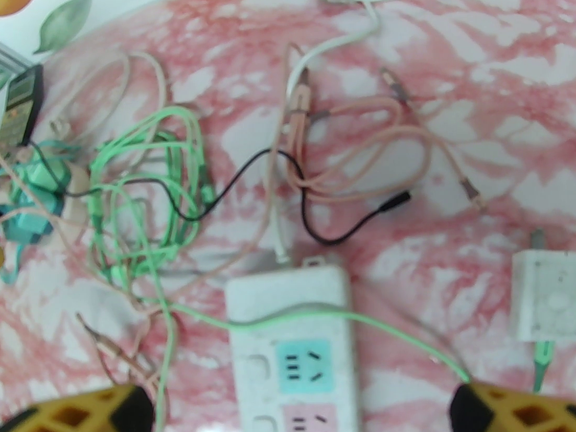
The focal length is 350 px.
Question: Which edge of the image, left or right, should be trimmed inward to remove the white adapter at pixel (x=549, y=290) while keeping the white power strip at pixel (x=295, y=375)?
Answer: Right

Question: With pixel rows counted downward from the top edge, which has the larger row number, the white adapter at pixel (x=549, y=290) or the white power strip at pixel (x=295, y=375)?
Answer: The white power strip

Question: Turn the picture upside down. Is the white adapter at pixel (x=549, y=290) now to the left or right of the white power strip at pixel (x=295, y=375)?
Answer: Left

